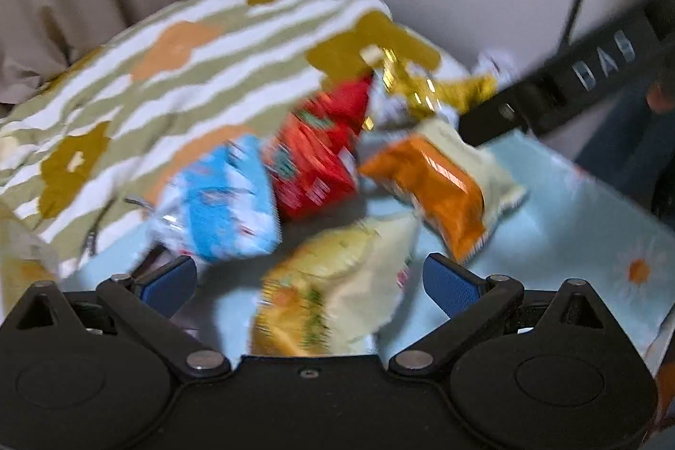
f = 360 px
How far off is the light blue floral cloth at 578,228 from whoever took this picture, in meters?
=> ~0.212 m
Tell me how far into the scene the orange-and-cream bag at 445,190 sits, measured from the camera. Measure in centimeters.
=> ~22.5 cm
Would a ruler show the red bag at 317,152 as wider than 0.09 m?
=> No
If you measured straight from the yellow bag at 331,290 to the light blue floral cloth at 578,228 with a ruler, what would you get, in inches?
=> ~7.9 in
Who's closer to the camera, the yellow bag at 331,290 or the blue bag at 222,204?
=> The yellow bag
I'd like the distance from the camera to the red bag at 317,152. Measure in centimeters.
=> ~22.7 cm
